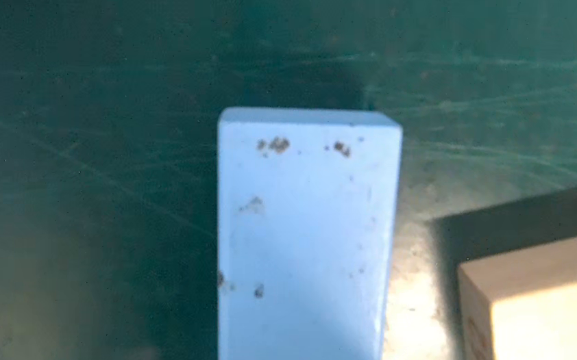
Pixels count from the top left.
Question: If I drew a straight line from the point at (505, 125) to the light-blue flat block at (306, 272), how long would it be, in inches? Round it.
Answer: It comes to 2 in.

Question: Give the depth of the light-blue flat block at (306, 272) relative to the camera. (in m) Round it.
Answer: Somewhere near 0.08 m.

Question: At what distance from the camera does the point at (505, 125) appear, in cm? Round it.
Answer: Somewhere near 9 cm.

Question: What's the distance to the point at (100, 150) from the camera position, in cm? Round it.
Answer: Close to 8 cm.

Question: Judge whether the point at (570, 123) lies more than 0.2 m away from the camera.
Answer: No.

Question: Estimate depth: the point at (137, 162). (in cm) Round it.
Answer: I'd say 9 cm.

